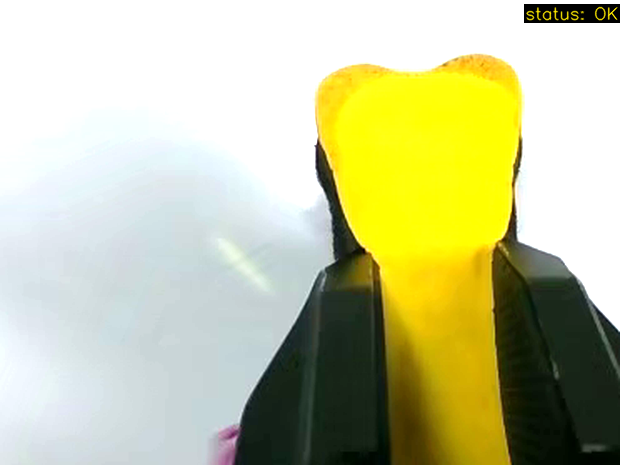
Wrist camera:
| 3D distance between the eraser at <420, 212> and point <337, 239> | 1.5 centimeters. |
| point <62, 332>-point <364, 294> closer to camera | Point <364, 294>. |
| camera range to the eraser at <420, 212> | 10.2 centimeters. |
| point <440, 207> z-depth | 10.2 centimeters. |
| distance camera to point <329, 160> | 10.5 centimeters. |
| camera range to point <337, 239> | 11.0 centimeters. |
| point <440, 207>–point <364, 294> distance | 2.7 centimeters. |
